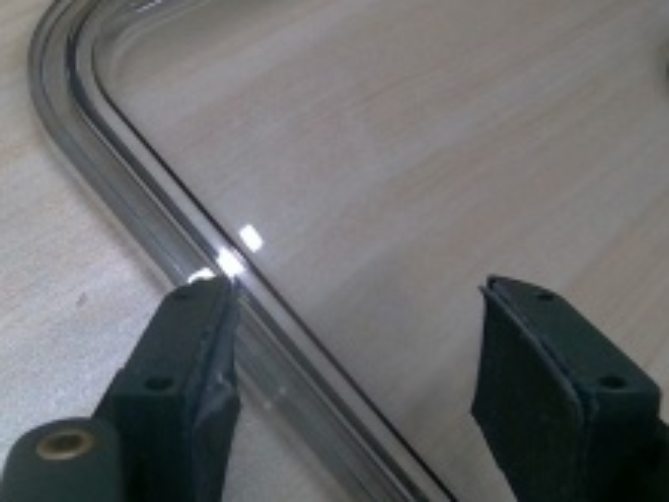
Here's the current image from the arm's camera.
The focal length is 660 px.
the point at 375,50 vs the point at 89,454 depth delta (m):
0.095
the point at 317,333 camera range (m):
0.121
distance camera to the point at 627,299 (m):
0.146
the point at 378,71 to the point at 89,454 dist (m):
0.115
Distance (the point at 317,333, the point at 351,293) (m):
0.011
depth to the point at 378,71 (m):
0.153
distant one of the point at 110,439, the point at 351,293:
point at 351,293
